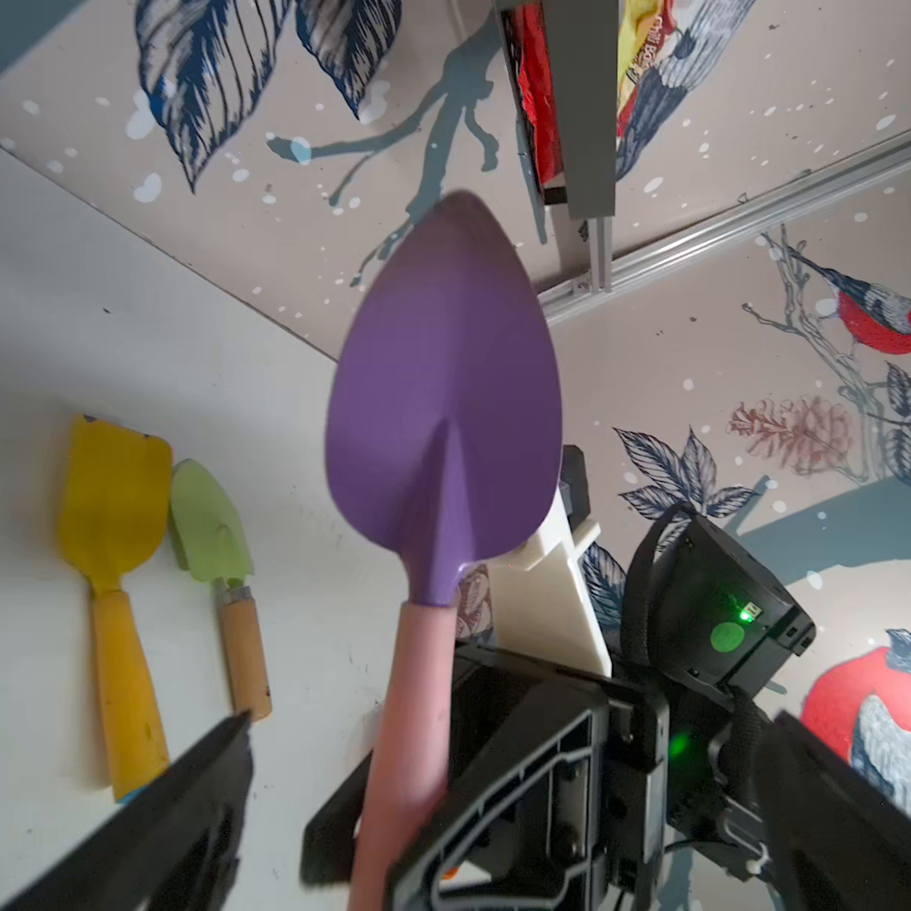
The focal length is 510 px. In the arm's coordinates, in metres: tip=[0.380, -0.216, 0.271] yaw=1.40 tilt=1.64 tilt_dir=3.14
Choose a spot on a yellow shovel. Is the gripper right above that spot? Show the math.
Yellow shovel: at (116, 498)
Spot straight below the gripper: left of the picture
Error right in the picture ≈ -0.059 m (measured in the arm's xy plane; from this camera angle, the point appears right of the landing spot)
Error up in the picture ≈ 0.215 m
Picture right, in the arm's axes = (cos(yaw), sin(yaw)) = (cos(1.40), sin(1.40)) = (0.170, 0.985)
Picture up, in the arm's axes = (-sin(yaw), cos(yaw)) = (-0.985, 0.170)
Move = error right * picture right + error up * picture up = -0.059 * (0.170, 0.985) + 0.215 * (-0.985, 0.170) = (-0.222, -0.022) m
Target = tip + move = (0.380, -0.216) + (-0.222, -0.022) = (0.158, -0.238) m
Length of the move = sqrt((-0.222)^2 + (-0.022)^2) = 0.223 m
Lined up (within 0.02 m)? 0.223 >= 0.02, so no
